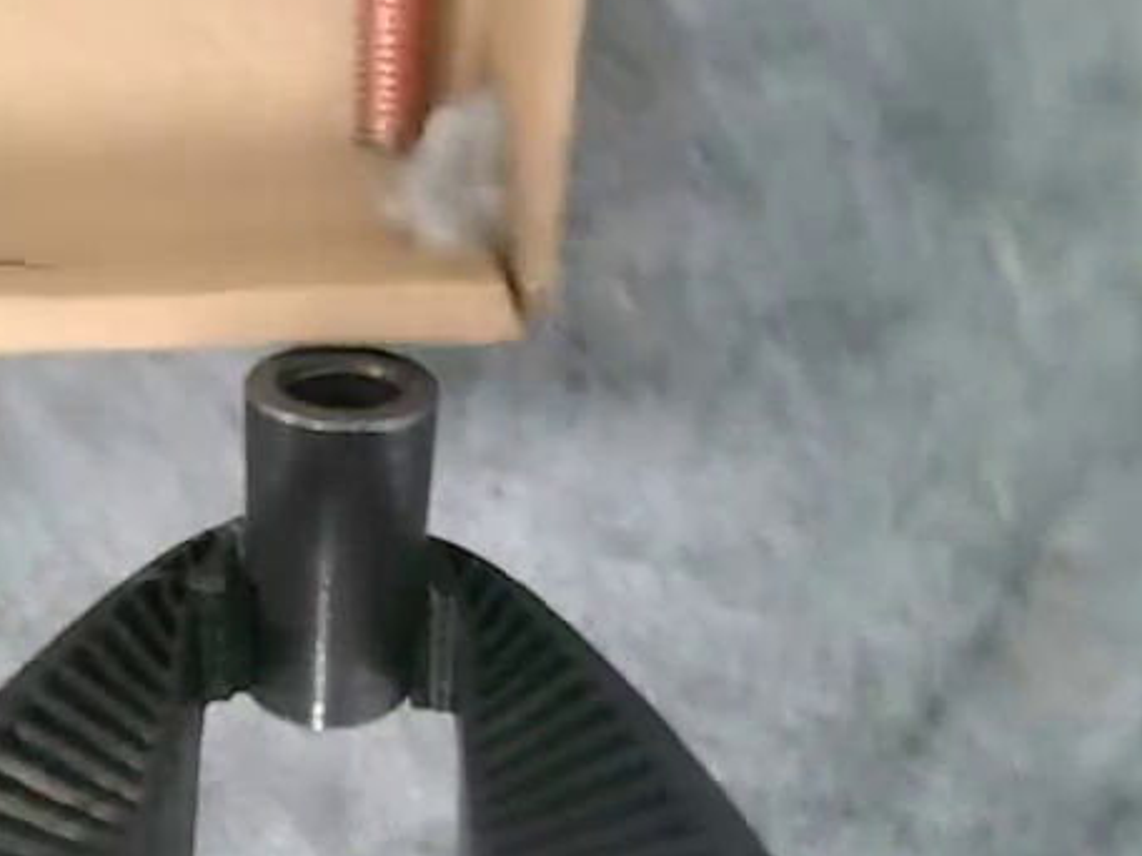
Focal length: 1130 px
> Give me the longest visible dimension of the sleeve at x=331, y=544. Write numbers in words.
four centimetres
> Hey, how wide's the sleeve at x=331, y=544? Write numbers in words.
two centimetres
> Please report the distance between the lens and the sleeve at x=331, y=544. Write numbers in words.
ten centimetres
